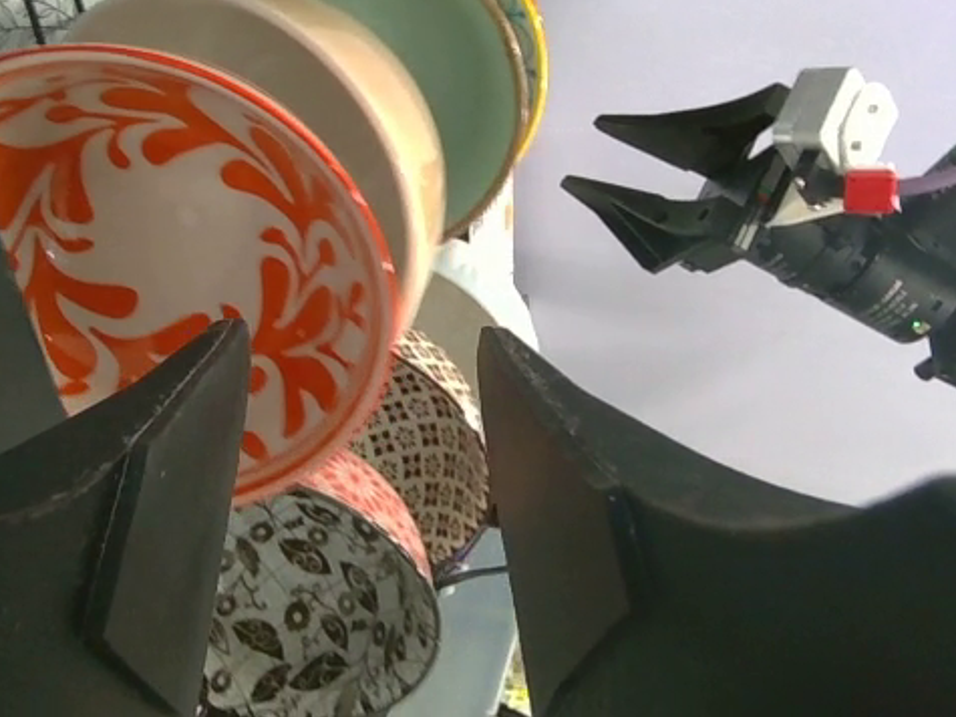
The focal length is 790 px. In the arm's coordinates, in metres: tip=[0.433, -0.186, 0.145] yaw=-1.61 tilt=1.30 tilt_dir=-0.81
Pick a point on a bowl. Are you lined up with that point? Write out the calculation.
Bowl: pixel (164, 202)
Going straight down, the gripper lands at: (26, 307)
Error right in the image ≈ 0.013 m
Error up in the image ≈ 0.024 m
Image right, in the arm's axes = (cos(yaw), sin(yaw)) = (cos(-1.61), sin(-1.61)) = (-0.039, -0.999)
Image up, in the arm's axes = (-sin(yaw), cos(yaw)) = (0.999, -0.039)
Move = error right * image right + error up * image up = 0.013 * (-0.039, -0.999) + 0.024 * (0.999, -0.039) = (0.023, -0.014) m
New position = tip + move = (0.433, -0.186) + (0.023, -0.014) = (0.456, -0.200) m
Distance to move = sqrt(0.023^2 + (-0.014)^2) = 0.027 m
Lined up (within 0.02 m)? 0.027 >= 0.02, so no
